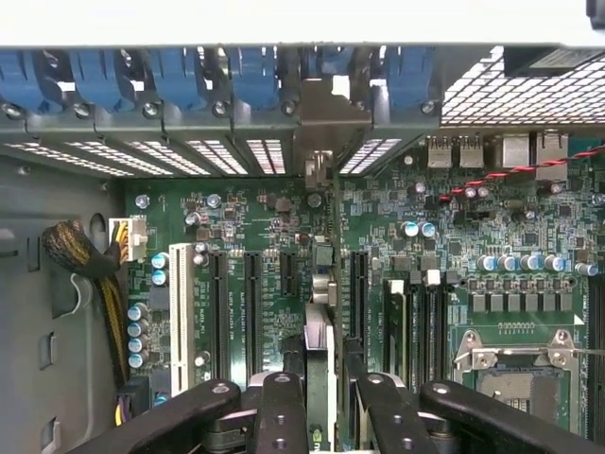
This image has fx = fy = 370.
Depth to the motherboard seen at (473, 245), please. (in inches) 8.7 inches
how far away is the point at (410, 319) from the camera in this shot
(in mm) 216 millimeters
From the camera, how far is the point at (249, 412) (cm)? 9.6 centimeters
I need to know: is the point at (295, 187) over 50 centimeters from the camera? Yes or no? no
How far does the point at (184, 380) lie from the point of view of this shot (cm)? 20.5 centimeters
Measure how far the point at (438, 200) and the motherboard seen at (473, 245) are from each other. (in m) 0.038 meters
